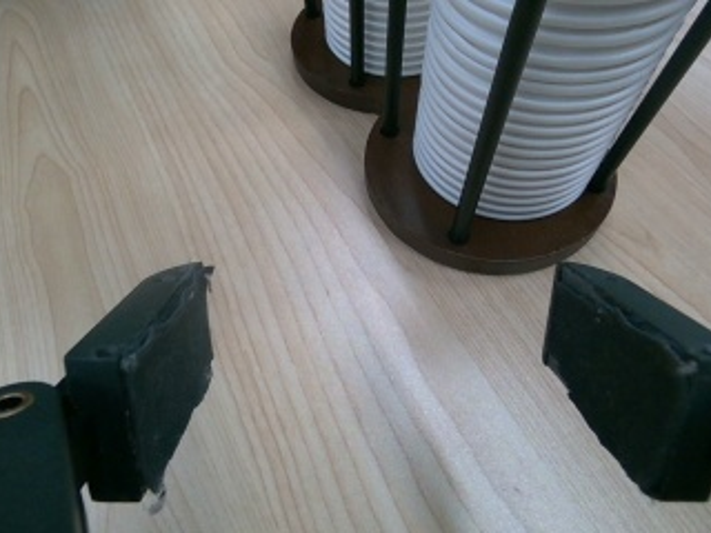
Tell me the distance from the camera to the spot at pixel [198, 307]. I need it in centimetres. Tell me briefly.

Roughly 9.3 cm.

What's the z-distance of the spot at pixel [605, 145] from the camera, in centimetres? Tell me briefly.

Looks like 17.4 cm.

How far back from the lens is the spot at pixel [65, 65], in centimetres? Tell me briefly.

27.2 cm.

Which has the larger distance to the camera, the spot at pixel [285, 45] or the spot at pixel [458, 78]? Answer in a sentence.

The farther one is the spot at pixel [285, 45].

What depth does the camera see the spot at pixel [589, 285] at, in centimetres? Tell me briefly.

8.7 cm from the camera.

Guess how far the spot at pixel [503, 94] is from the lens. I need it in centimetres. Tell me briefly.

Around 12.5 cm.

